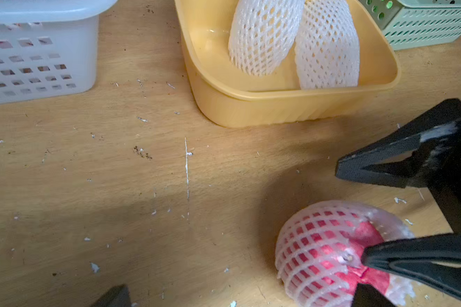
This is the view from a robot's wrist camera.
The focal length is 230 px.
**Question:** Does the white basket at (11, 51) come before or after the image centre in a right-to-left scan?
**Answer:** after

**Question:** Someone directly behind the camera, looking where it looks, wants to face the white basket at (11, 51). Should they turn right or left?
**Answer:** left

